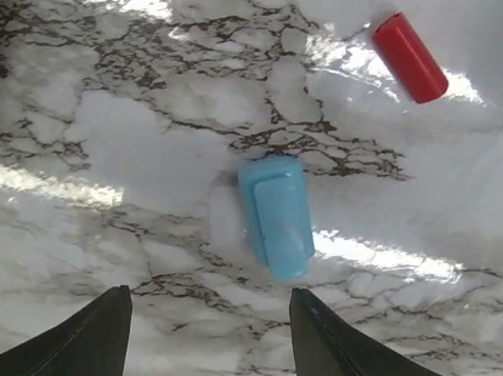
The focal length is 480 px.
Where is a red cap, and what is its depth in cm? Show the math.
Pixel: (403, 52)
Edge pixels: (384, 23), (436, 99)
Span in pixels = √((436 − 384)² + (99 − 23)²) = 92 px
Actual span ≈ 3.2 cm
Distance from the camera = focal length × actual span ÷ span in pixels = 480 × 3.2 ÷ 92 = 16.7 cm
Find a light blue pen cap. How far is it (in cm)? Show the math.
Pixel: (271, 183)
Edge pixels: (267, 158), (291, 278)
Span in pixels = √((291 − 267)² + (278 − 158)²) = 122 px
Actual span ≈ 4.7 cm
Distance from the camera = focal length × actual span ÷ span in pixels = 480 × 4.7 ÷ 122 = 18.5 cm
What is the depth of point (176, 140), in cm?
17.8
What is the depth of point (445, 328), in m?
0.215
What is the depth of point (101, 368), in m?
0.116
